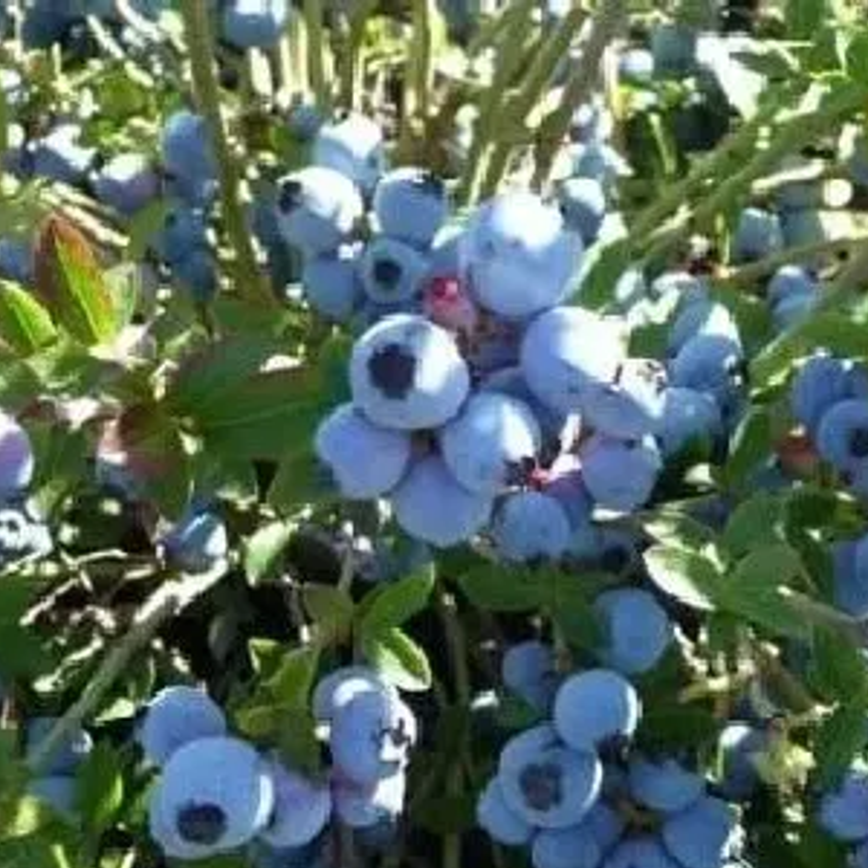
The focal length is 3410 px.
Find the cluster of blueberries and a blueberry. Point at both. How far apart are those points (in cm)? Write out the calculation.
Cluster of blueberries: pixel (522, 397), depth: about 38.9 cm
Blueberry: pixel (209, 797), depth: about 40.3 cm
Gap in the image plane: about 5.9 cm
Depth gap = 40.3 - 38.9 = 1.4 cm
Distance = sqrt(gap in the image plane^2 + depth gap^2) = sqrt(5.9^2 + 1.4^2) = 6.1 cm
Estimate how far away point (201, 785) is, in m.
0.404
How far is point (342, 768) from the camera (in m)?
0.419
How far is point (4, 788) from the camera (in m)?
0.441
